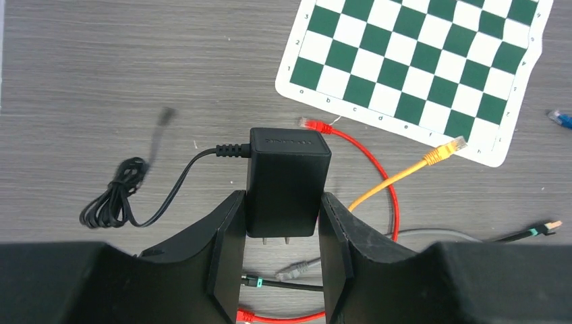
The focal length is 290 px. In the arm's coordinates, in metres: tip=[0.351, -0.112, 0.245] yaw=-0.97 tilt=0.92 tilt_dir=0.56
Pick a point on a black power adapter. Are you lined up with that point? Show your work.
Black power adapter: at (287, 175)
Where the gripper would land, going straight down: (279, 198)
Gap right in the picture ≈ 0.002 m
Gap up in the picture ≈ 0.012 m
Picture right, in the arm's axes = (cos(yaw), sin(yaw)) = (cos(-0.97), sin(-0.97)) = (0.565, -0.825)
Picture up, in the arm's axes = (-sin(yaw), cos(yaw)) = (0.825, 0.565)
Move = gap right · picture right + gap up · picture up = 0.002 · (0.565, -0.825) + 0.012 · (0.825, 0.565) = (0.011, 0.005) m
Target = tip + move = (0.351, -0.112) + (0.011, 0.005) = (0.362, -0.107) m
Length of the move = √(0.011² + 0.005²) = 0.012 m
Lined up (within 0.02 m)? 0.012 < 0.02, so yes
